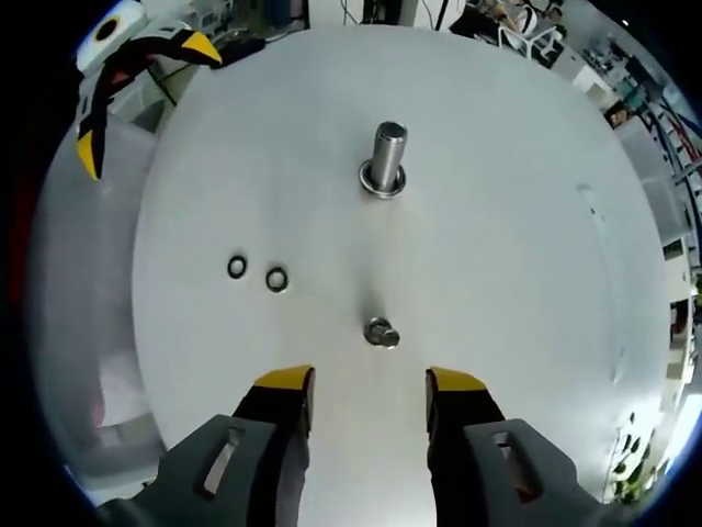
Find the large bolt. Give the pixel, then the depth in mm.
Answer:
(385,157), 138 mm

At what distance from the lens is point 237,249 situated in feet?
0.57

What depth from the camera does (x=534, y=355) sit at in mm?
160

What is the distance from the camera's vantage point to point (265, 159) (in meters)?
0.19

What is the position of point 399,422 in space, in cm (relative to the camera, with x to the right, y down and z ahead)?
(3.0, 11.7, 14.8)

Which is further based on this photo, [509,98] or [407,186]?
[509,98]

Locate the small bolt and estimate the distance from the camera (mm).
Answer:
[381,332], 153 mm

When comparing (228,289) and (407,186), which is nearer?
(228,289)

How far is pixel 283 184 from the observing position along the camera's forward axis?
0.19 m

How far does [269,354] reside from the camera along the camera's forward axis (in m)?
0.16

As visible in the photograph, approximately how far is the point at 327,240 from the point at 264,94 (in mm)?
225

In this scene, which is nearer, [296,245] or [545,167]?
[296,245]

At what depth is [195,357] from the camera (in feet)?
0.50

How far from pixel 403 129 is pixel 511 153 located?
18.4cm

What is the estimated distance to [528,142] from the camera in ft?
0.71

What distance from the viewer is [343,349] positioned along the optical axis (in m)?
0.16

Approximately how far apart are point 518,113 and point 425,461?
0.45m

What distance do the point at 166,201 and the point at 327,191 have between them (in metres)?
0.19

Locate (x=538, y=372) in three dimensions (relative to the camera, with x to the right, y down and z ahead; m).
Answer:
(0.168, 0.099, 0.156)
